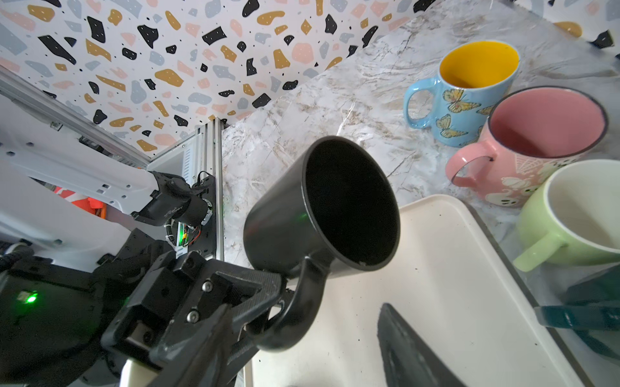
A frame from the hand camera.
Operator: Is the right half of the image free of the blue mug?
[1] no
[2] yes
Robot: 1
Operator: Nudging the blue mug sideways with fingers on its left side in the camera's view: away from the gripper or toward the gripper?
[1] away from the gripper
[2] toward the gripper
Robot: 1
